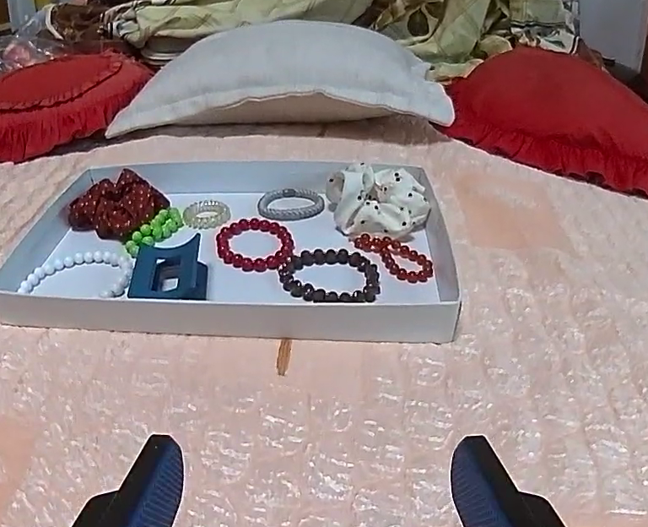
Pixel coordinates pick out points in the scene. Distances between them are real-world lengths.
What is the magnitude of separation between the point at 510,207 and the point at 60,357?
1.359ft

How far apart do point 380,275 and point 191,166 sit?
0.756 ft

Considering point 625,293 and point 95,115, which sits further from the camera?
point 95,115

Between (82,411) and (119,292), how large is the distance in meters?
0.112

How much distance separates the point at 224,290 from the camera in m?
0.372

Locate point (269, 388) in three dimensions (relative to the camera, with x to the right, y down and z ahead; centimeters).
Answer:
(-3.2, 7.3, 29.8)

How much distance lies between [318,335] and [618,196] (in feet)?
1.357

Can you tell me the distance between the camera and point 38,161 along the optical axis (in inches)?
23.45

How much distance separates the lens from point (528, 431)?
0.885 feet

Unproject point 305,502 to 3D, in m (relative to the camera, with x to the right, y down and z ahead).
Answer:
(-0.009, 0.116, 0.235)

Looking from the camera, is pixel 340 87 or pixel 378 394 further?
pixel 340 87

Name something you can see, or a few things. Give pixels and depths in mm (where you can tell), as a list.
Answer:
- dark red scrunchie (119, 206): 431 mm
- grey hair tie (292, 204)
- white tray (220, 318): 331 mm
- white spotted scrunchie (380, 200): 446 mm
- white bead bracelet (77, 272)
- white pillow (288, 78): 587 mm

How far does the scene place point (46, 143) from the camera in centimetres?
59.1

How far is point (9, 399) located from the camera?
28.1 cm

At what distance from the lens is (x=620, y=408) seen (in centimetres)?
28.0

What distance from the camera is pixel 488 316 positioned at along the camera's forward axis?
35.4cm

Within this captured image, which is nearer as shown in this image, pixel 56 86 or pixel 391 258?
pixel 391 258

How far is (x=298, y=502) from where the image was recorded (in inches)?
9.24
